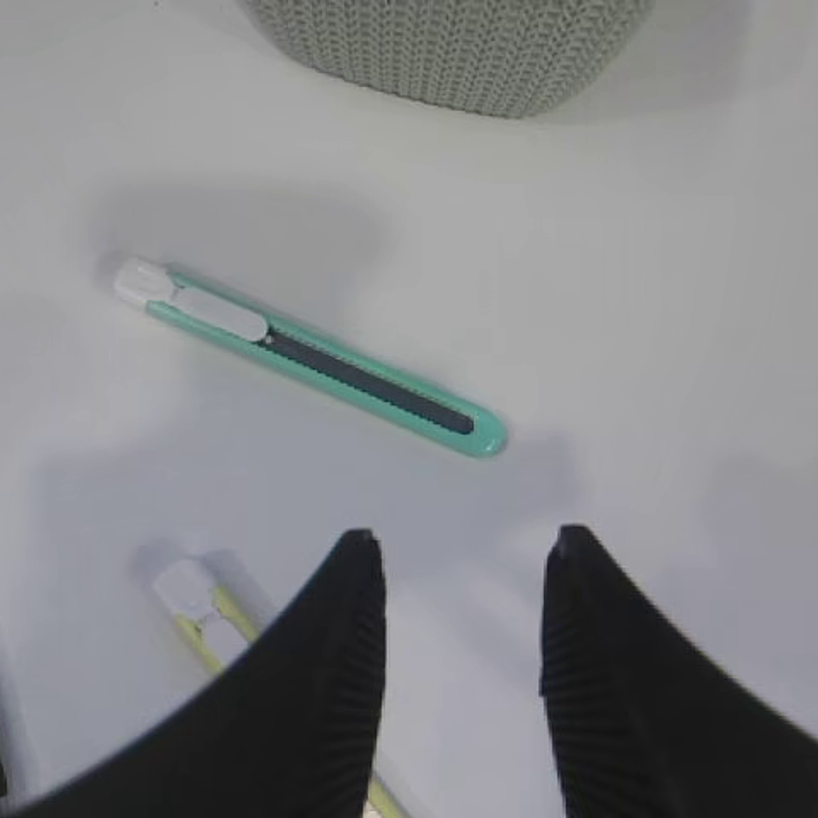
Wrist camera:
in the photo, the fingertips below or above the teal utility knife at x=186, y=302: below
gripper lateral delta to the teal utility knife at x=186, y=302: 8.1 cm to the left
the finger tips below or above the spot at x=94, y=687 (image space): above
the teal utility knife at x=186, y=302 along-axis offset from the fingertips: 14.5 cm
